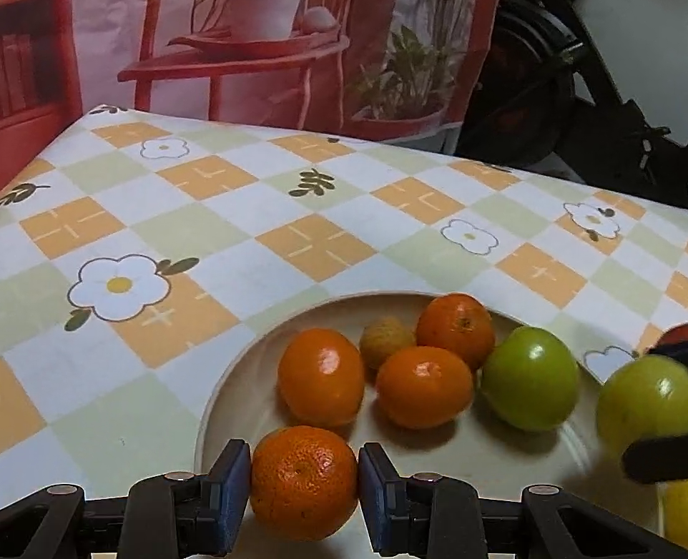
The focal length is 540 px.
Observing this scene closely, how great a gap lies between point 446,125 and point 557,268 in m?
1.060

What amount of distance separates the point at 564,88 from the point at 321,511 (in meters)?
1.375

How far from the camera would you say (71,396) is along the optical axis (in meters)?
0.214

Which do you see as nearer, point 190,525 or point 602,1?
point 190,525

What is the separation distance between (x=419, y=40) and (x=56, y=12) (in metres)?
0.776

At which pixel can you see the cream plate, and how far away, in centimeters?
(234,394), 20.7 centimeters

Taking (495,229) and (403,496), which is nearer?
(403,496)

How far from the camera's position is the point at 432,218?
15.24 inches

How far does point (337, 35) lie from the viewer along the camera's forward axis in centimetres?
90.8

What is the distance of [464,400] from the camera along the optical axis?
0.221 metres

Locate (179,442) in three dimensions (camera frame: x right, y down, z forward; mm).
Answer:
(-68, 68, 208)

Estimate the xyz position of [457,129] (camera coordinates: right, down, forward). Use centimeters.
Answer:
(31.1, -41.0, 140.3)

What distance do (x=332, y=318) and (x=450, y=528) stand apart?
171mm

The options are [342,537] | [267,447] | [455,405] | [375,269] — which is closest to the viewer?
[267,447]

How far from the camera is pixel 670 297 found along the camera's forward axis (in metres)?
0.375

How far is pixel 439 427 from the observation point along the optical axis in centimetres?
23.4

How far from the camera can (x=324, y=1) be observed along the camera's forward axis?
2.746 feet

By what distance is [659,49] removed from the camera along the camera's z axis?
1.239m
